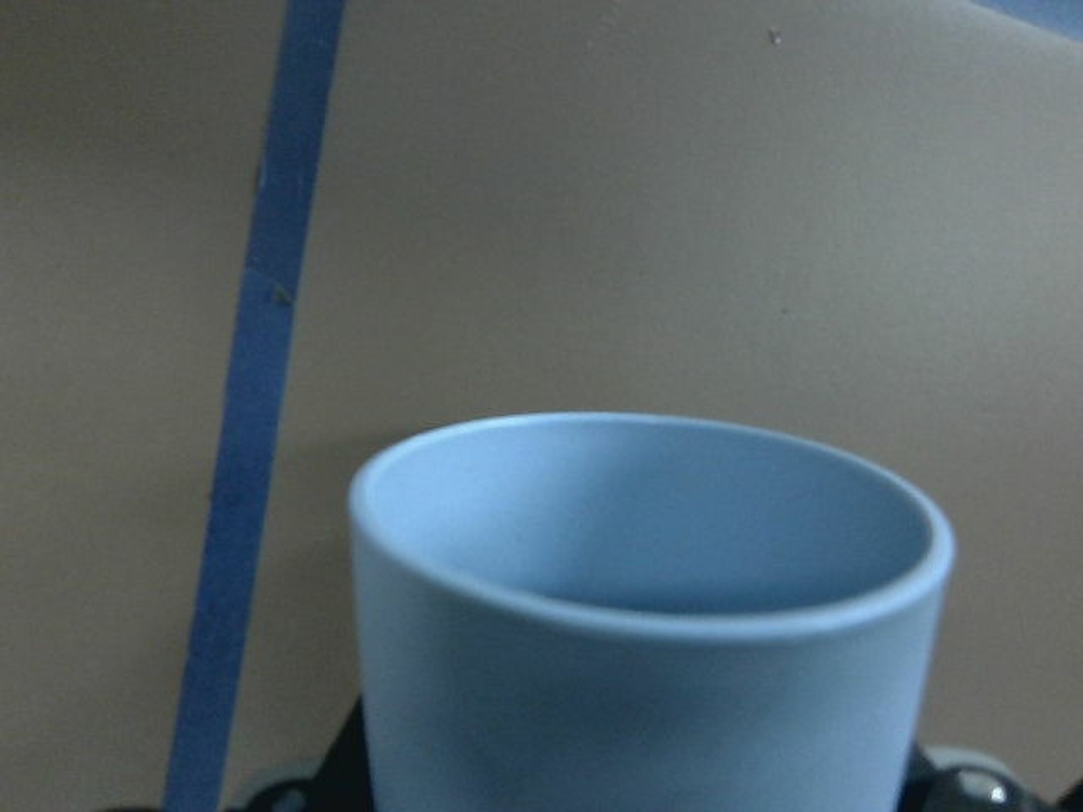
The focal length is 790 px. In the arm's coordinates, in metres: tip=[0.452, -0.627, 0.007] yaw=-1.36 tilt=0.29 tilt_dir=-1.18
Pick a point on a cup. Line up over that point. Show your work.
Cup: at (765, 680)
Where the gripper would land: (588, 674)
Offset right in the picture ≈ -0.003 m
Offset up in the picture ≈ 0.028 m
Picture right, in the arm's axes = (cos(yaw), sin(yaw)) = (cos(-1.36), sin(-1.36)) = (0.209, -0.978)
Picture up, in the arm's axes = (-sin(yaw), cos(yaw)) = (0.978, 0.209)
Move = offset right × picture right + offset up × picture up = -0.003 × (0.209, -0.978) + 0.028 × (0.978, 0.209) = (0.027, 0.009) m
New position = tip + move = (0.452, -0.627) + (0.027, 0.009) = (0.479, -0.618) m
Distance to move = √(0.027² + 0.009²) = 0.028 m
Lined up before the move (within 0.02 m)? 0.028 ≥ 0.02, so no
